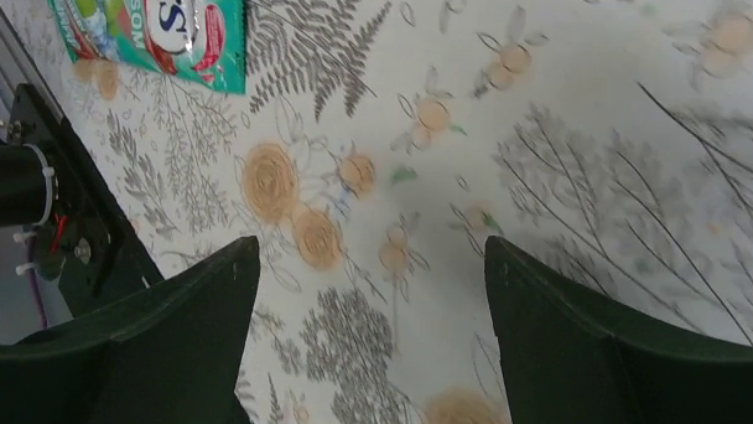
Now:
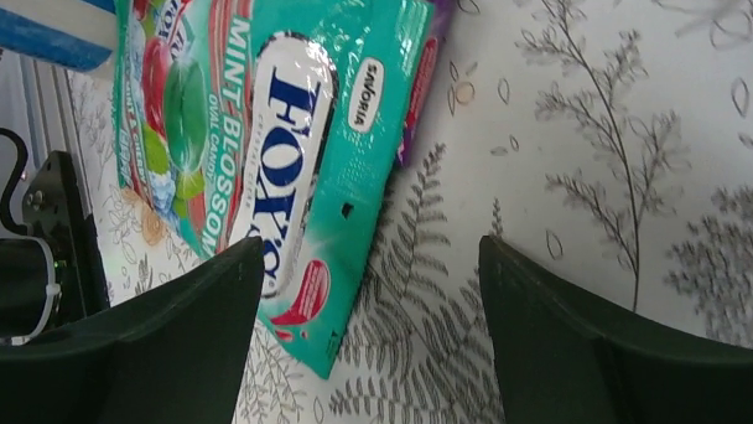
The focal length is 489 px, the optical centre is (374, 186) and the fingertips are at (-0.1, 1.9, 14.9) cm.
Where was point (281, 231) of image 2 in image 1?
out of view
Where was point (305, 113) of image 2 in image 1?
out of view
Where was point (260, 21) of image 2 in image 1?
out of view
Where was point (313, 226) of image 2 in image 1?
out of view
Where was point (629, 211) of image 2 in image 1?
out of view
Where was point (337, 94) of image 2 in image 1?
out of view
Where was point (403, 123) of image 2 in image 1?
out of view
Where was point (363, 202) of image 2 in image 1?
out of view
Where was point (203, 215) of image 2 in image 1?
[128, 19]
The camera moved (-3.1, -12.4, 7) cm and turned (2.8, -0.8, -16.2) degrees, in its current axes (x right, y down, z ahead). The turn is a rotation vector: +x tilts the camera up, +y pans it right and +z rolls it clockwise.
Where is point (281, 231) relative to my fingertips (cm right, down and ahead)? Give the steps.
In image 1: out of view, so can't triangulate
Estimated depth ≈ 17.6 cm
Right of the camera = (x - centre x) * depth / focal length = (281 - 374) * 17.6 / 489 = -3.3 cm
Down from the camera = (y - centre y) * depth / focal length = (231 - 186) * 17.6 / 489 = 1.6 cm
Offset = (right, down, depth) - fingertips = (-3.3, 1.6, 17.6) - (-0.1, 1.9, 14.9) = (-3.2, -0.3, 2.7) cm
Between the fingers? no
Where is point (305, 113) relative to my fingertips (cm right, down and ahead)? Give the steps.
In image 1: out of view, so can't triangulate
Estimated depth ≈ 16.1 cm
Right of the camera = (x - centre x) * depth / focal length = (305 - 374) * 16.1 / 489 = -2.3 cm
Down from the camera = (y - centre y) * depth / focal length = (113 - 186) * 16.1 / 489 = -2.4 cm
Offset = (right, down, depth) - fingertips = (-2.3, -2.4, 16.1) - (-0.1, 1.9, 14.9) = (-2.2, -4.3, 1.2) cm
Between the fingers? no
